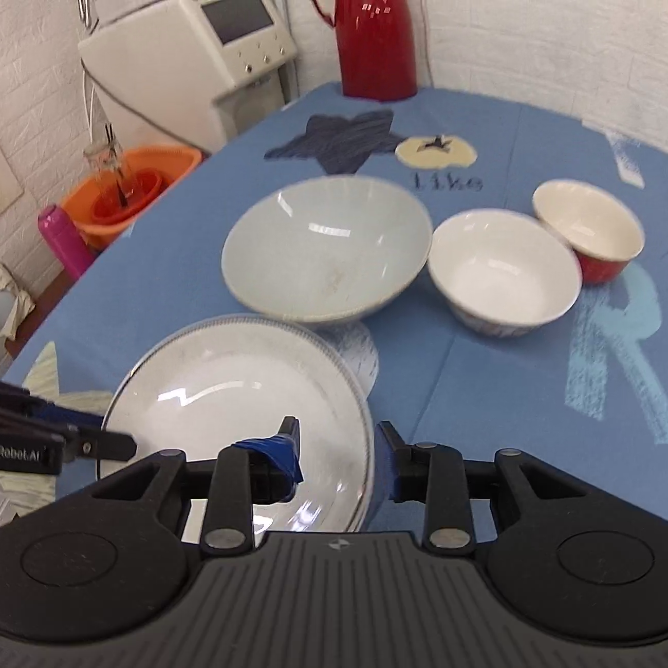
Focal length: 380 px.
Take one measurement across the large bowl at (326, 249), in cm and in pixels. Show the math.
Actual span ~ 15.1 cm
Edges: (221, 254), (430, 245)
Span in pixels = sqrt((430 - 221)**2 + (254 - 245)**2) = 209 px
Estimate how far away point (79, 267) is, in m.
0.59
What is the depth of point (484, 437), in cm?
22.8
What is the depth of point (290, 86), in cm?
73.1
